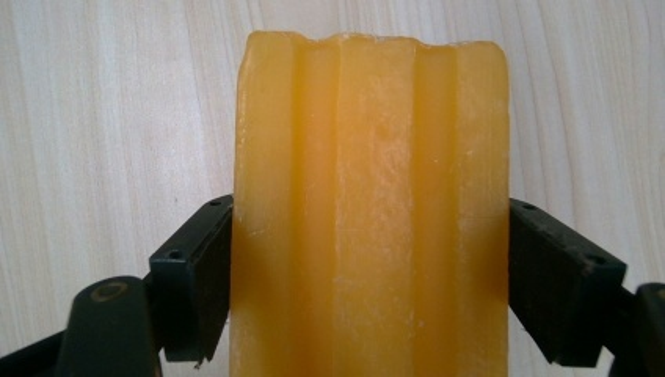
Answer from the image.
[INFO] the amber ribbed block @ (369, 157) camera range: 7.7cm.
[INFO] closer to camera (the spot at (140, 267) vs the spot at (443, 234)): The spot at (443, 234).
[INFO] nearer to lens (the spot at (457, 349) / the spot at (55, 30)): The spot at (457, 349).
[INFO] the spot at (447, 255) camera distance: 7.7cm.
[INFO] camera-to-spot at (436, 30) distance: 17.3cm.
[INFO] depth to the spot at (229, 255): 8.1cm.
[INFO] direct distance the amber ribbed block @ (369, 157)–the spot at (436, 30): 12.9cm.
